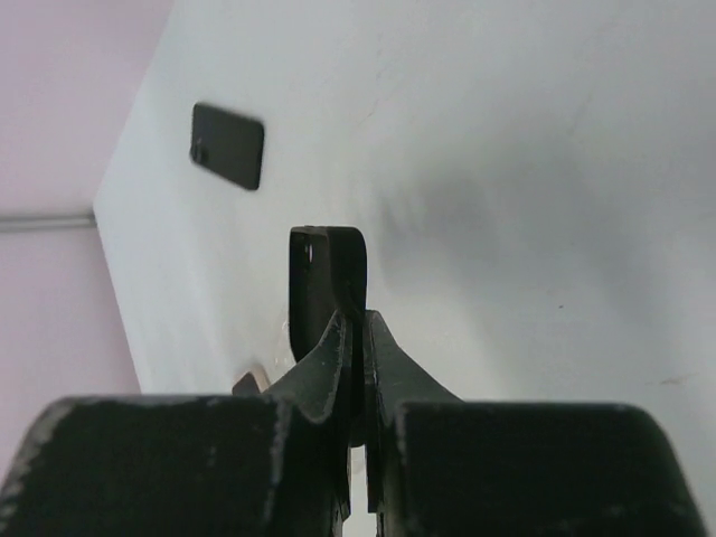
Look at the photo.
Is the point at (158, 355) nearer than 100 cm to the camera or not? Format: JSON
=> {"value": true}
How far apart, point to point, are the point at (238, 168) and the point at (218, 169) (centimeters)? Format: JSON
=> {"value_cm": 4.5}
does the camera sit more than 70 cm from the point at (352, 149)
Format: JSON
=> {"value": false}
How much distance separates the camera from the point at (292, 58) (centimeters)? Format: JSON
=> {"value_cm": 38.0}
